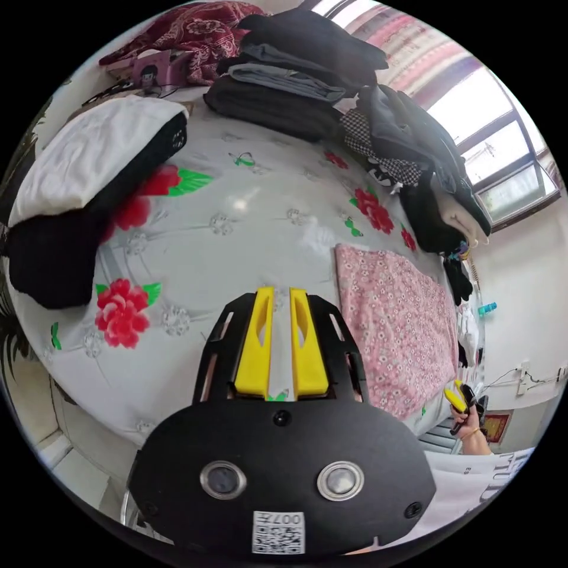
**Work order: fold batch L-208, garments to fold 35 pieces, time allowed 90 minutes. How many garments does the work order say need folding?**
The work order says 35 pieces need folding.

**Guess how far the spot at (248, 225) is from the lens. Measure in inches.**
8.8 in

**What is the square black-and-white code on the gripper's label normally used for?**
It is normally scanned to read stored information, such as an identification code.

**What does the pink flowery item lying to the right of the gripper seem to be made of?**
It seems to be made of soft fabric.

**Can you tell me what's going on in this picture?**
A fisheye view shows a black gripper with yellow jaws over a table with a floral cover, with dark, white and pink cloth items around it and a window at the upper right.

